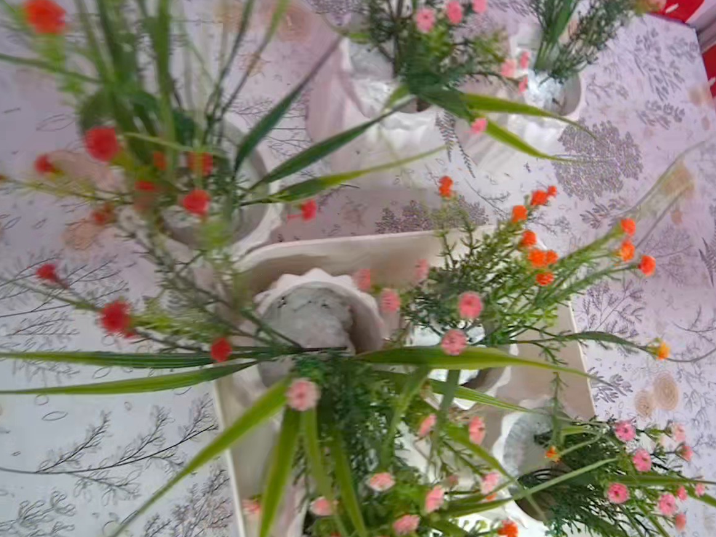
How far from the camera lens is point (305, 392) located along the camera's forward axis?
0.474ft

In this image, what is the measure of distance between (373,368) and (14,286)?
0.223 m

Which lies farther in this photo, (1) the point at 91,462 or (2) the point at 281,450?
(1) the point at 91,462

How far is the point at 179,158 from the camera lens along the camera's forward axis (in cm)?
18.4

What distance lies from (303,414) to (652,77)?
2.014 feet

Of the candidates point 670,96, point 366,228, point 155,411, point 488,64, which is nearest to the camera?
point 488,64

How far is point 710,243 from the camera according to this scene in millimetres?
489

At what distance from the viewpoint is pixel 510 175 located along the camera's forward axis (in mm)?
406

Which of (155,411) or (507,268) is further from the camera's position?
(155,411)

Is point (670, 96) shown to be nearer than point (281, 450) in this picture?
No

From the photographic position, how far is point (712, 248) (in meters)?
0.488

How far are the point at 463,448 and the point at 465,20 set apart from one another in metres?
0.207

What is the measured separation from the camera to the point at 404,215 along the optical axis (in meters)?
0.355

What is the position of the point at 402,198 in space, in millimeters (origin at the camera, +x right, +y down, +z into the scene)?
(39, -54, 359)

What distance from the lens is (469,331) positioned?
0.626ft

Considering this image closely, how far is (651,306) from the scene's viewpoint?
0.427 metres

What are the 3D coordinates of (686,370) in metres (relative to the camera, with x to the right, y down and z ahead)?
(0.371, 0.107, 0.423)

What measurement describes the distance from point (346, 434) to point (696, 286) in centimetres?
51.0

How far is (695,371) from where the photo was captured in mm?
428

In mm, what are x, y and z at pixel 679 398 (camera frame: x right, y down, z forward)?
(352, 133, 408)

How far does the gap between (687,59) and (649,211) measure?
0.854 feet

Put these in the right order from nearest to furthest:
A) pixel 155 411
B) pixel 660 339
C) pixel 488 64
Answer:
pixel 488 64 → pixel 155 411 → pixel 660 339

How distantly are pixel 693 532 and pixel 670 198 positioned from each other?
13.96 inches
